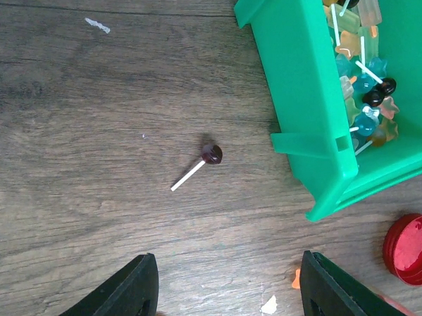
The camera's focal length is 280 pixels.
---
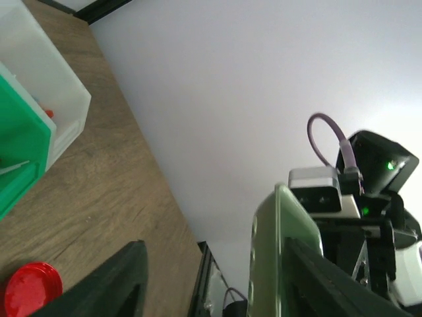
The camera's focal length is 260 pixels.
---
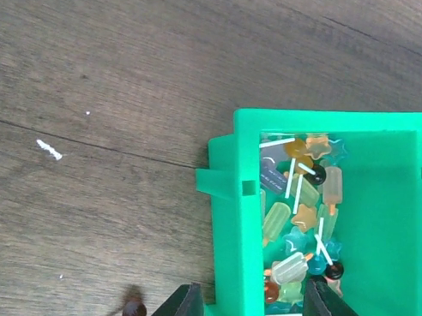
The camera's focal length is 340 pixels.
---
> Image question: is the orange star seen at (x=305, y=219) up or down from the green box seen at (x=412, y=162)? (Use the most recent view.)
down
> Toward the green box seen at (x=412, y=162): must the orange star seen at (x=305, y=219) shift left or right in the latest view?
right
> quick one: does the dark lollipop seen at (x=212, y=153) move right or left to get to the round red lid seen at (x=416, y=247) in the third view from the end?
right
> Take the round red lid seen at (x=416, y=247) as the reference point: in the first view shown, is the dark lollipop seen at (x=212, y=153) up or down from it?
up
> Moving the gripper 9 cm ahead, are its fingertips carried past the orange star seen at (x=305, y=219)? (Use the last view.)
no
